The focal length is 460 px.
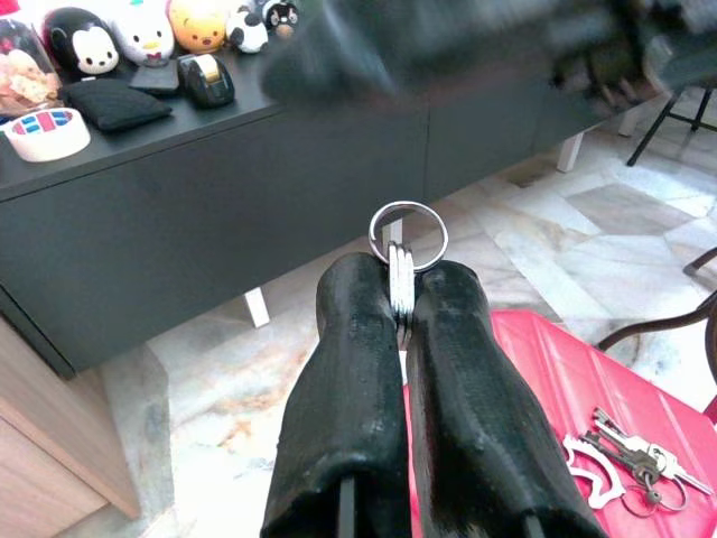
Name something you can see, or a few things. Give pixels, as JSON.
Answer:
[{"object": "silver key ring", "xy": [407, 232]}]

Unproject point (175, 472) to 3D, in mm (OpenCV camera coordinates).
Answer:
(-355, 392, 866)

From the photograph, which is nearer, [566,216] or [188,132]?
[188,132]

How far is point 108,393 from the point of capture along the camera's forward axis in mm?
994

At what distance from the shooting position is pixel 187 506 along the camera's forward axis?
0.82 metres

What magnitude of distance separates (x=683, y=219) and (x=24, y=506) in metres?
1.63

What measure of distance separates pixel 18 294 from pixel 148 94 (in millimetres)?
346

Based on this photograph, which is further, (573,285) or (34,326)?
(573,285)

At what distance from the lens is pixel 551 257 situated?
122.7cm

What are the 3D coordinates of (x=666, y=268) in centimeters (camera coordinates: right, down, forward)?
(79.8, 0.1, 117.6)

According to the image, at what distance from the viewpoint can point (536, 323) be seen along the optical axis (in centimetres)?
51.8

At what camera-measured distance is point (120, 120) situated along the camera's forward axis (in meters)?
0.62

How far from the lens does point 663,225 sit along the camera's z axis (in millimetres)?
1293

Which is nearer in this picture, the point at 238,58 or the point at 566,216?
the point at 238,58

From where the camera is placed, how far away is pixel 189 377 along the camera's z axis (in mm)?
1023

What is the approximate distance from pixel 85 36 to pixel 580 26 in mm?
856

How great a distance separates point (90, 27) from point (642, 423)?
36.55 inches

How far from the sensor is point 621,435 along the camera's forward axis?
41.1 centimetres
